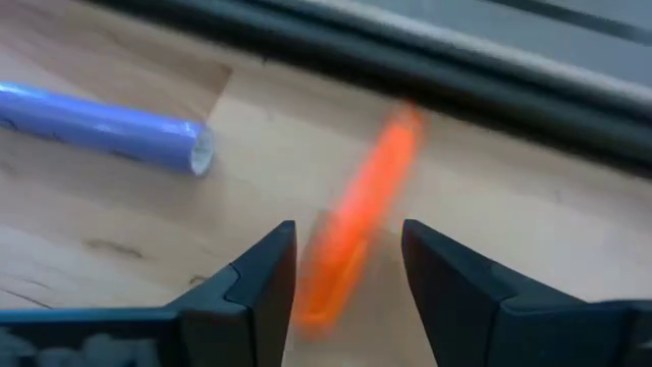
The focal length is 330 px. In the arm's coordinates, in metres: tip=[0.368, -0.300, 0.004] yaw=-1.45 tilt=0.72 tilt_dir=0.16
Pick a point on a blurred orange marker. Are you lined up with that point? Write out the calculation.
Blurred orange marker: pixel (357, 220)
Where the gripper would land if lowered straight down: (354, 242)
Error right in the picture ≈ 0.001 m
Error up in the picture ≈ 0.008 m
Picture right, in the arm's axes = (cos(yaw), sin(yaw)) = (cos(-1.45), sin(-1.45)) = (0.121, -0.993)
Picture up, in the arm's axes = (-sin(yaw), cos(yaw)) = (0.993, 0.121)
Move = error right · picture right + error up · picture up = 0.001 · (0.121, -0.993) + 0.008 · (0.993, 0.121) = (0.008, 0.000) m
New position = tip + move = (0.368, -0.300) + (0.008, 0.000) = (0.376, -0.300) m
Length of the move = √(0.008² + 0.000²) = 0.008 m
Lined up (within 0.02 m)? 0.008 < 0.02, so yes
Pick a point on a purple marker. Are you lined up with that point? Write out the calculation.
Purple marker: pixel (102, 127)
Where the gripper would land if lowered straight down: (354, 242)
Error right in the picture ≈ -0.087 m
Error up in the picture ≈ 0.036 m
Picture right, in the arm's axes = (cos(yaw), sin(yaw)) = (cos(-1.45), sin(-1.45)) = (0.121, -0.993)
Picture up, in the arm's axes = (-sin(yaw), cos(yaw)) = (0.993, 0.121)
Move = error right · picture right + error up · picture up = -0.087 · (0.121, -0.993) + 0.036 · (0.993, 0.121) = (0.025, 0.091) m
New position = tip + move = (0.368, -0.300) + (0.025, 0.091) = (0.393, -0.209) m
Length of the move = √(0.025² + 0.091²) = 0.094 m
Lined up (within 0.02 m)? 0.094 ≥ 0.02, so no
